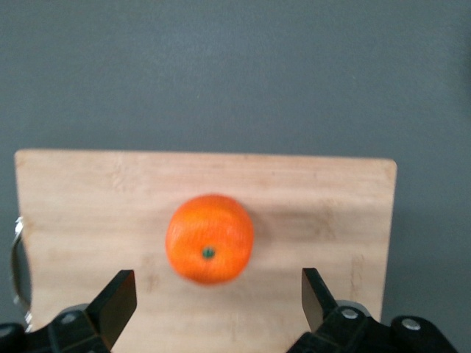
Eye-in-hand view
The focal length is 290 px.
In the hand cam, gripper up or down to aim squarely at the orange at pixel (209, 239)? Up.
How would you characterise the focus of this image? The image is slightly soft, although the main objects remain clearly recognisable.
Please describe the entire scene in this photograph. A single orange rests on a light wooden board with a metal handle on its left side. The board lies on a plain grey surface. Two black gripper fingers extend into view from the bottom corners of the photograph.
What's the forward offset of the orange at pixel (209, 239) from the fingertips along the tool axis? ~1.4 inches.
Using the camera on the wrist, should the hand be nudged up or down to point right at the board at pixel (88, 198)? Up.
Still short of the board at pixel (88, 198) after the jaws advance 2.4 inches straight ahead? Return a boolean. True
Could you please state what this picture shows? The picture shows an orange on a light wooden board on a grey surface, with the black fingers of a gripper visible at the lower edge.
